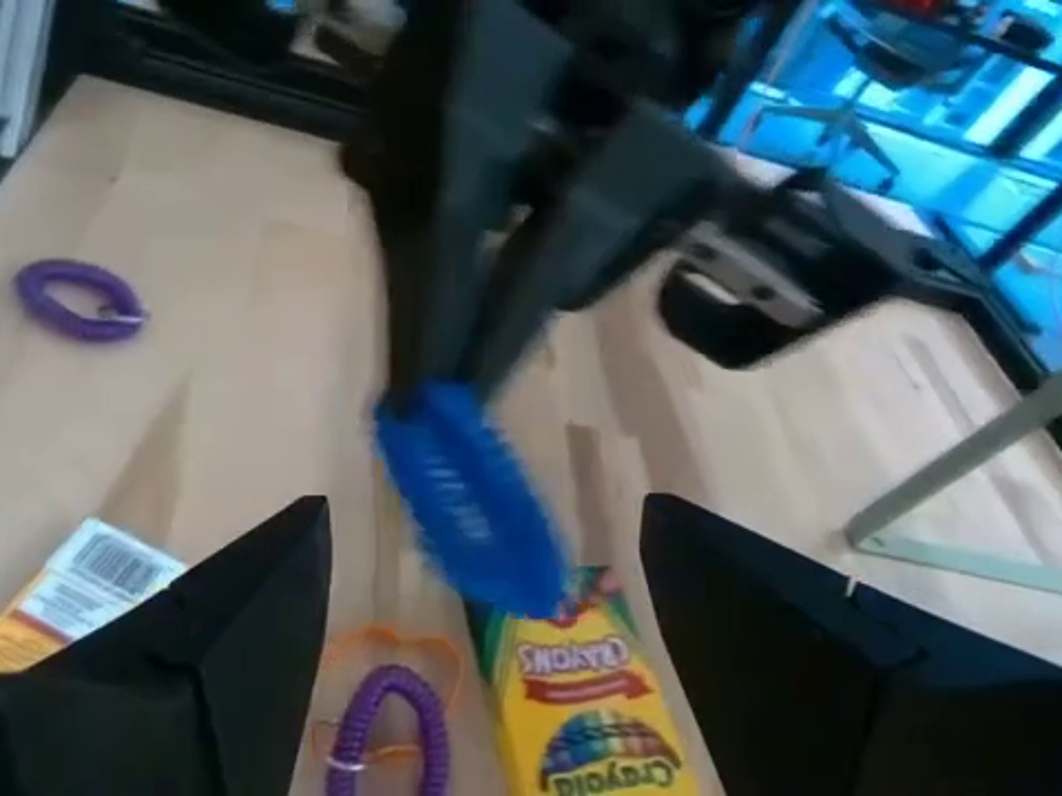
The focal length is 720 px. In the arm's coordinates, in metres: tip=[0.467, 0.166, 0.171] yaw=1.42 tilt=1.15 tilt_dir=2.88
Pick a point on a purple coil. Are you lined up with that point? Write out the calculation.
Purple coil: pixel (390, 677)
Where the gripper would land if lowered vertically: (504, 513)
Offset right in the image ≈ 0.012 m (measured parallel to the ground, though from here the point appears left of the landing spot)
Offset up in the image ≈ 0.040 m (measured parallel to the ground, though from here the point appears below the landing spot)
Image right, in the arm's axes = (cos(yaw), sin(yaw)) = (cos(1.42), sin(1.42)) = (0.150, 0.989)
Image up, in the arm's axes = (-sin(yaw), cos(yaw)) = (-0.989, 0.150)
Move = offset right * image right + offset up * image up = 0.012 * (0.150, 0.989) + 0.040 * (-0.989, 0.150) = (-0.038, 0.018) m
Goal = tip + move = (0.467, 0.166) + (-0.038, 0.018) = (0.429, 0.184) m
Distance to move = sqrt((-0.038)^2 + 0.018^2) = 0.042 m
Lined up (within 0.02 m)? 0.042 >= 0.02, so no
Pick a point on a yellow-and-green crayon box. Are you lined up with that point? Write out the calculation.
Yellow-and-green crayon box: pixel (587, 732)
Where the gripper would land if lowered vertically: (504, 513)
Offset right in the image ≈ 0.089 m
Offset up in the image ≈ 0.032 m (measured parallel to the ground, though from here the point appears below the landing spot)
Image right, in the arm's axes = (cos(yaw), sin(yaw)) = (cos(1.42), sin(1.42)) = (0.150, 0.989)
Image up, in the arm's axes = (-sin(yaw), cos(yaw)) = (-0.989, 0.150)
Move = offset right * image right + offset up * image up = 0.089 * (0.150, 0.989) + 0.032 * (-0.989, 0.150) = (-0.018, 0.093) m
Goal = tip + move = (0.467, 0.166) + (-0.018, 0.093) = (0.449, 0.259) m
Distance to move = sqrt((-0.018)^2 + 0.093^2) = 0.095 m
Lined up (within 0.02 m)? 0.095 >= 0.02, so no
